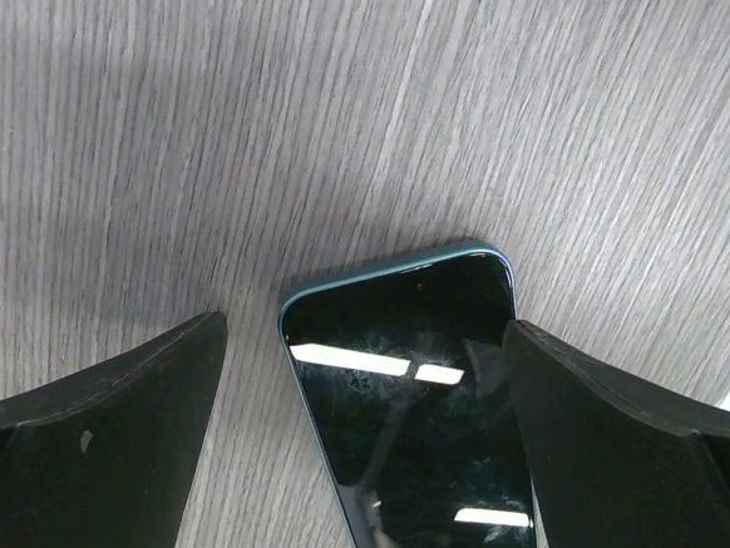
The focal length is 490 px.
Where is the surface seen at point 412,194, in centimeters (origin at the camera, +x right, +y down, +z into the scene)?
(1.4, -2.3, 14.3)

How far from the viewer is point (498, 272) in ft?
0.48

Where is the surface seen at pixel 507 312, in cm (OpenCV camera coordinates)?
(4.5, 1.2, 15.3)

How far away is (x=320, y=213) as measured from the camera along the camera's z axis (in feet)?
0.47

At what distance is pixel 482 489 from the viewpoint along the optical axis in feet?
0.60

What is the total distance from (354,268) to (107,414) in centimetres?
8.0

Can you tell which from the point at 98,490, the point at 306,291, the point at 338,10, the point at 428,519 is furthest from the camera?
the point at 428,519

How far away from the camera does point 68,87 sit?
0.408 feet

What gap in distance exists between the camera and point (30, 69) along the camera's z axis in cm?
12.2

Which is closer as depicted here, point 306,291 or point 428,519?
point 306,291

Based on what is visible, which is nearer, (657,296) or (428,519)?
(657,296)

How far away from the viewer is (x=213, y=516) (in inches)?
7.08

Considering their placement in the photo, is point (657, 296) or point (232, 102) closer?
point (232, 102)

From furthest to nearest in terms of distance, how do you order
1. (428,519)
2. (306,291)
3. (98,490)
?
(428,519) → (306,291) → (98,490)

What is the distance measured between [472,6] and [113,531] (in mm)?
142

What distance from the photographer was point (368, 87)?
131 millimetres

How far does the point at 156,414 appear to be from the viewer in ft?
0.34

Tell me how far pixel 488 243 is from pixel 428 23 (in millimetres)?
63

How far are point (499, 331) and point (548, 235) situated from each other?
0.111 ft

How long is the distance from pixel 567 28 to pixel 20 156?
0.15 meters

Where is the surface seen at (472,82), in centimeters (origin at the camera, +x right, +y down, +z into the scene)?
(2.9, -5.2, 13.3)

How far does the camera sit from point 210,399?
139mm

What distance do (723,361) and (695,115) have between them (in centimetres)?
9.1
